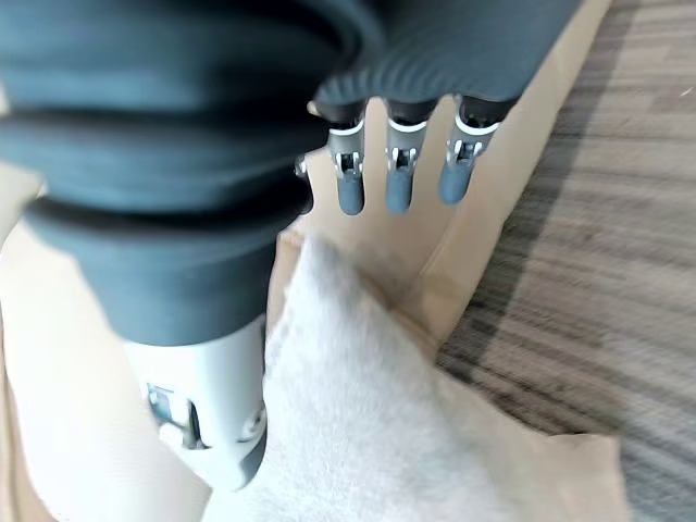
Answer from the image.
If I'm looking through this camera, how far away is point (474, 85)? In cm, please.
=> roughly 7.3 centimetres
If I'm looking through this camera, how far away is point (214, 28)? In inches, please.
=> roughly 1.6 inches
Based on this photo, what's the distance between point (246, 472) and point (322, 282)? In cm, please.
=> roughly 9.4 centimetres
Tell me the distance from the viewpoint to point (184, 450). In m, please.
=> roughly 0.078 metres
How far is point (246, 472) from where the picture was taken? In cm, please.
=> roughly 9.2 centimetres
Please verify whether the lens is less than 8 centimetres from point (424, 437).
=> no
